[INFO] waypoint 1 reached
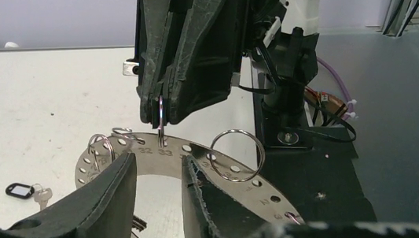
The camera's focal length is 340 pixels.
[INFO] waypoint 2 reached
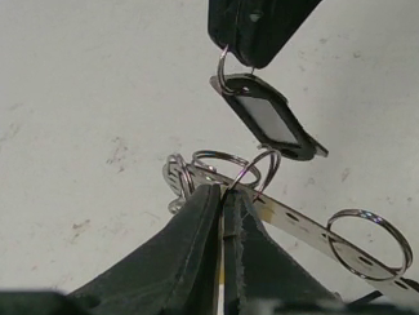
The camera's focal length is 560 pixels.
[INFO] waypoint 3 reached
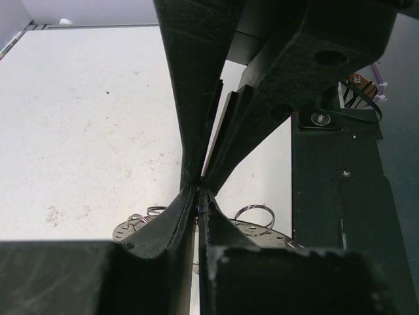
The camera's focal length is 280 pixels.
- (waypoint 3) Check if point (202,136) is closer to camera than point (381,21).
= No.
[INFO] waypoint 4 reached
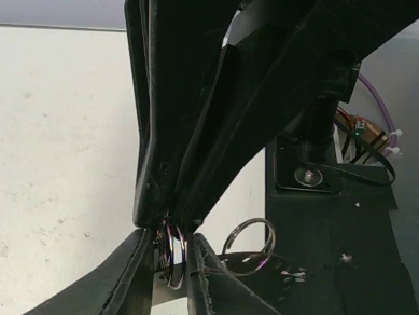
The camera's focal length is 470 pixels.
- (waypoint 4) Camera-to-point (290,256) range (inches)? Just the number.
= 17.6
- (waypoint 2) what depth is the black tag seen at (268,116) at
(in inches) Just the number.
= 6.7
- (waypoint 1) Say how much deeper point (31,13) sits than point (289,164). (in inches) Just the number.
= 12.6
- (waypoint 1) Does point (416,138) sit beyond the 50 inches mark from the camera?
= No.
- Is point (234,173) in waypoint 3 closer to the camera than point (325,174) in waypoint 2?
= No.
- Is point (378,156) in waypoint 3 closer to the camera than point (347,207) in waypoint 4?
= Yes.
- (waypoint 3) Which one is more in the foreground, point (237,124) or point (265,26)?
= point (265,26)
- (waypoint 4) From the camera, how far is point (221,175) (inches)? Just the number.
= 5.2
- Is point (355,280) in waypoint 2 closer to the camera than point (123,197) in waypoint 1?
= No.
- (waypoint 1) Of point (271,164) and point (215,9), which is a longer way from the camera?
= point (271,164)
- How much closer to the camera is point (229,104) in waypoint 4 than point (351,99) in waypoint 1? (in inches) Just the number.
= 19.0
